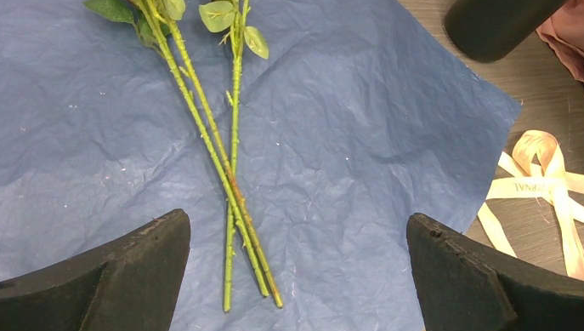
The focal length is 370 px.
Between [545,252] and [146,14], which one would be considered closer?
[146,14]

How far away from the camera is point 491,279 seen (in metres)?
0.080

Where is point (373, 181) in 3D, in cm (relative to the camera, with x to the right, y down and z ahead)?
(8.1, 1.6, 36.1)

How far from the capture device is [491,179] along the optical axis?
15.65 inches

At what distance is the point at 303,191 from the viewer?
1.105 ft

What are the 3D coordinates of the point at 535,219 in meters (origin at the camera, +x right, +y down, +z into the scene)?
(0.278, 0.062, 0.406)

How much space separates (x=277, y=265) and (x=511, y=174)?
30.3cm

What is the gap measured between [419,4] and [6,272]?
1.718ft

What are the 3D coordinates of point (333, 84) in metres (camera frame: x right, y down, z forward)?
(0.045, -0.086, 0.394)

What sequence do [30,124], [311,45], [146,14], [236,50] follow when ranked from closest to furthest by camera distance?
[30,124], [146,14], [236,50], [311,45]

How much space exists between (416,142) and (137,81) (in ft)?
0.938

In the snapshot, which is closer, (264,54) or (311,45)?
(264,54)

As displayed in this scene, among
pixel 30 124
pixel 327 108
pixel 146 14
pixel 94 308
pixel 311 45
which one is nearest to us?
pixel 94 308

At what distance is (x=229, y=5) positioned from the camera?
1.144 ft

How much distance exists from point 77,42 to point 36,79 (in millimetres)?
50

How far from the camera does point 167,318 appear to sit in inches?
4.87

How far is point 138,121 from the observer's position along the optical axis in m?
0.318

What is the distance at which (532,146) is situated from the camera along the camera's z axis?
41.7 cm

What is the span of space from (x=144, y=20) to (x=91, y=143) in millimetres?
120

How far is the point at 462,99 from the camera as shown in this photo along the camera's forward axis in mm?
445

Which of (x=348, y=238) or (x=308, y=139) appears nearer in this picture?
(x=348, y=238)

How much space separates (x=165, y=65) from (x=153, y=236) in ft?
0.880

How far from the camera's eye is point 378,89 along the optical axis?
411 millimetres
